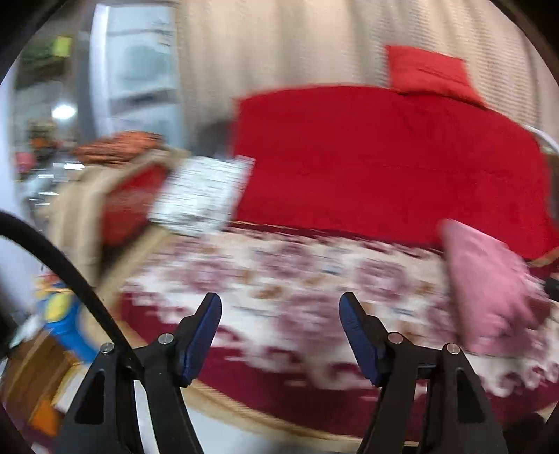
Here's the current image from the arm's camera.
Query: What distance is the spot at pixel 158,290 from the camera at (cm)? Return JSON.
Result: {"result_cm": 44.3}
Query: Can you tell how far the floral blanket at pixel 280,272 is from the camera (cm)? Return JSON.
Result: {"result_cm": 46.0}
Query: checking depth order, the spot at pixel 258,385 or the spot at pixel 330,151 nearer the camera? Return JSON.
Result: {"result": "spot at pixel 258,385"}
Query: is the spot at pixel 179,238 more distant from the lens than the spot at pixel 242,371
Return JSON.
Result: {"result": true}
Query: how far between the floral blanket at pixel 280,272 and the spot at pixel 158,290
Give it in cm. Return JSON.
Result: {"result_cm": 29.2}
Query: Between the spot at pixel 455,224 and the spot at pixel 347,384, which is at greater depth? Return JSON.
Result: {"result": "spot at pixel 455,224"}
Query: For the log: distance between the spot at pixel 258,385 and the spot at pixel 242,371 (cm)? Return JSON.
Result: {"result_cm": 3.6}
